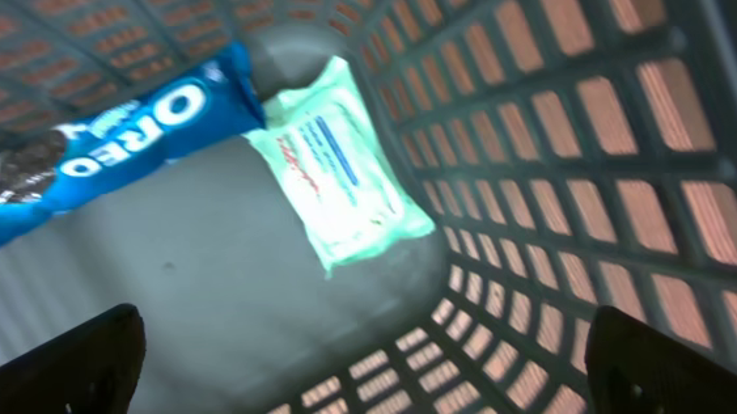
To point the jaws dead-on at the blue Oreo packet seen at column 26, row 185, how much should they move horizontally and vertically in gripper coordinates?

left: 189 millimetres, down: 36 millimetres

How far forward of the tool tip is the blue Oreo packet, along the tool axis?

approximately 143 millimetres

